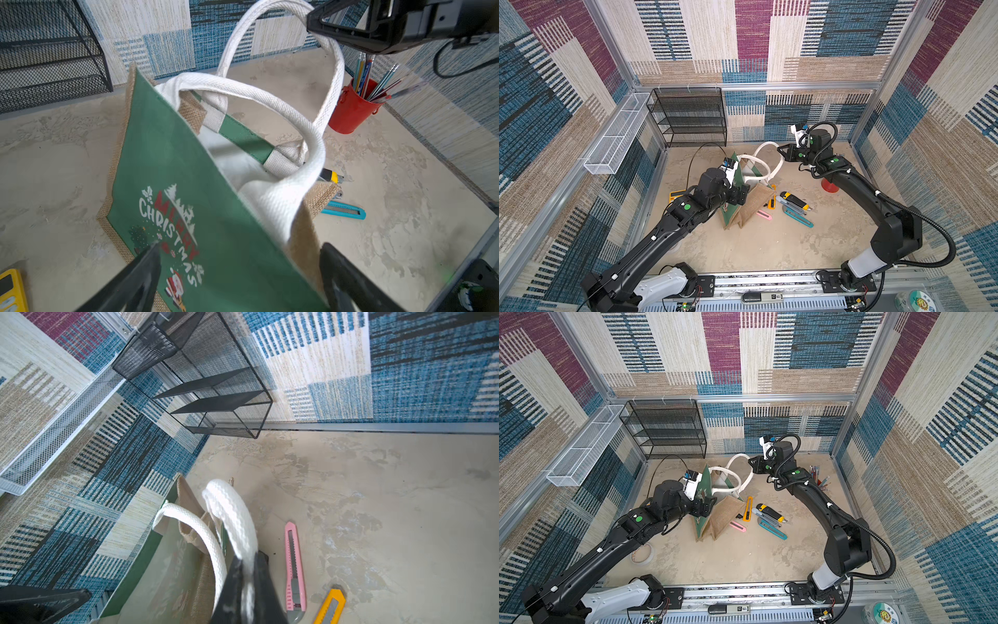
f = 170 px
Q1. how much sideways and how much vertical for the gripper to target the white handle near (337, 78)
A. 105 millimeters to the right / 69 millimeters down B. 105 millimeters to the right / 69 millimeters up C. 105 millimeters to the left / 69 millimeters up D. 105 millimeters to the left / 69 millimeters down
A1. B

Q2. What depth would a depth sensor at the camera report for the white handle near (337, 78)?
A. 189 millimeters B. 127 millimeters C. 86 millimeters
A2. A

